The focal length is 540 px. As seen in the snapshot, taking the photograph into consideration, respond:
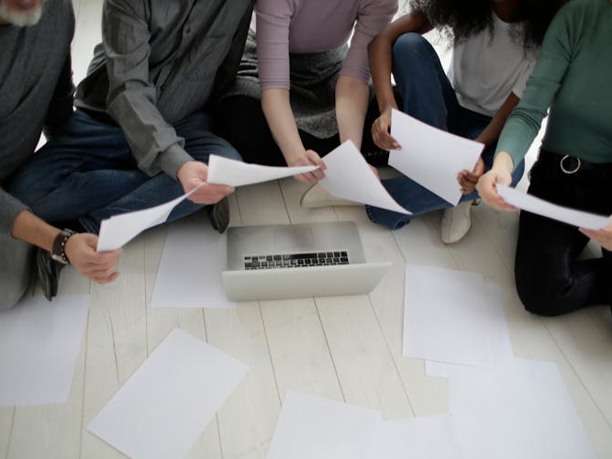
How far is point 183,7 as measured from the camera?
1249mm

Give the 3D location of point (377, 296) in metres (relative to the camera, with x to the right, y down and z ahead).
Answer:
(0.18, 0.17, 1.36)

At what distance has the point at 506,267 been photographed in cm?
147

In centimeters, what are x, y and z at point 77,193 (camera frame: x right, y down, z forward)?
(-56, -9, 132)

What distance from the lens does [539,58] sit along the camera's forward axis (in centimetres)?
122

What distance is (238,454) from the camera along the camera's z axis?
1050 mm

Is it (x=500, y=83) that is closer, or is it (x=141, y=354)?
(x=141, y=354)

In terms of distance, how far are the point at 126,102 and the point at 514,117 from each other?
0.88 metres

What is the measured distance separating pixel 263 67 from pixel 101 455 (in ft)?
3.12

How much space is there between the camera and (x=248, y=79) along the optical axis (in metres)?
1.54

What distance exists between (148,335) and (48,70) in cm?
65

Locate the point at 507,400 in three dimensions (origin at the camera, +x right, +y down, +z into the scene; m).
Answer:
(0.44, 0.38, 1.18)

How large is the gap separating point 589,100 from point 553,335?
57 centimetres

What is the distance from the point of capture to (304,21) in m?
1.42

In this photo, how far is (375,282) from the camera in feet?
4.30

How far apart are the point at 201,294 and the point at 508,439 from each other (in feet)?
2.49

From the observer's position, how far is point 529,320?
1.35 meters

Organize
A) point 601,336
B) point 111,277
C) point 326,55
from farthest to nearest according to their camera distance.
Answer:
point 326,55 → point 601,336 → point 111,277

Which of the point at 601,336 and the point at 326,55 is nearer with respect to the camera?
the point at 601,336

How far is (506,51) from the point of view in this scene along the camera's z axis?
1.41 metres

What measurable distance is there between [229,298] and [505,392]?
0.67 metres

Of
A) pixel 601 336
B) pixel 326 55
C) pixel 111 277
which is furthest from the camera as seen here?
pixel 326 55
